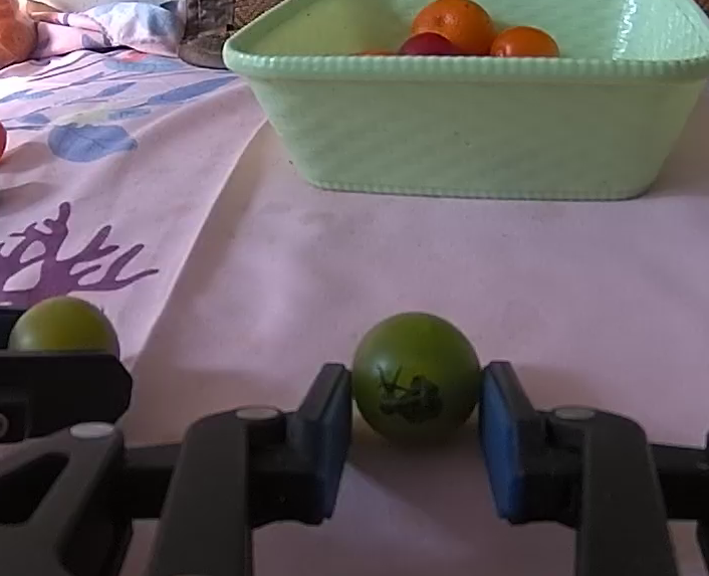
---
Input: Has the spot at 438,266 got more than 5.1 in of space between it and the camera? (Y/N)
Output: Y
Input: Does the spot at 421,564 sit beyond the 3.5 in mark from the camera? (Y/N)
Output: Y
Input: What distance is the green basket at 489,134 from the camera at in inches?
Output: Approximately 9.1 in
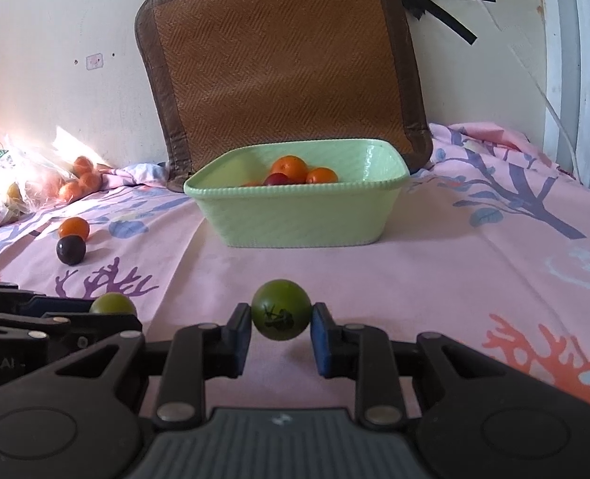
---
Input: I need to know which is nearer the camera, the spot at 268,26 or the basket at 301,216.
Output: The basket at 301,216
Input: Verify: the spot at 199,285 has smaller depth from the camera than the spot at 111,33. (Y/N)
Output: Y
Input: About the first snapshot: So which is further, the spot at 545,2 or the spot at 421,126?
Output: The spot at 545,2
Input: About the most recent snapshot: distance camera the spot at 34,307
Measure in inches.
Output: Approximately 5.8 in
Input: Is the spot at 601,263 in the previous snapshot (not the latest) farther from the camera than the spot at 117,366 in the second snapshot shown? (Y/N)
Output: Y
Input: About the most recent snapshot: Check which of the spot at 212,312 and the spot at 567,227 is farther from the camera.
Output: The spot at 567,227
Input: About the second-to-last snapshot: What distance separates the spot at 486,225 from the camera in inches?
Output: Approximately 9.4 in
